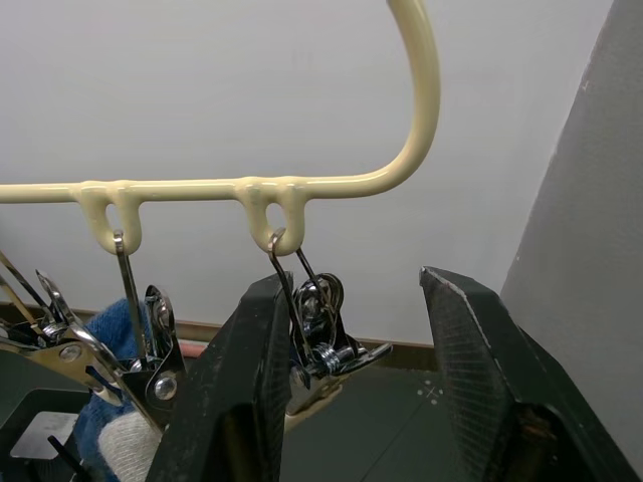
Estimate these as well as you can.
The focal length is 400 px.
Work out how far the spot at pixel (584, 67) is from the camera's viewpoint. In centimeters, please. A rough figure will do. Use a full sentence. Along the camera's viewing axis, the spot at pixel (584, 67) is 70 cm out.
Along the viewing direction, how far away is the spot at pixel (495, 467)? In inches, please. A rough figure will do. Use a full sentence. The camera sees the spot at pixel (495, 467) at a depth of 3 in.
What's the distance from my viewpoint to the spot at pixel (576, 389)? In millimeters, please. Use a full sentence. The estimated depth of the spot at pixel (576, 389) from the camera is 63 mm.
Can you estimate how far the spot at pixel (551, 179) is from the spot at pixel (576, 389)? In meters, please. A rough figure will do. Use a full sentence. As the crow flies, the spot at pixel (576, 389) to the spot at pixel (551, 179) is 0.85 m.
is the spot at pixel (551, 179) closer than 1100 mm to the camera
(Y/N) Y.
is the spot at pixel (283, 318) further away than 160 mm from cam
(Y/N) N.
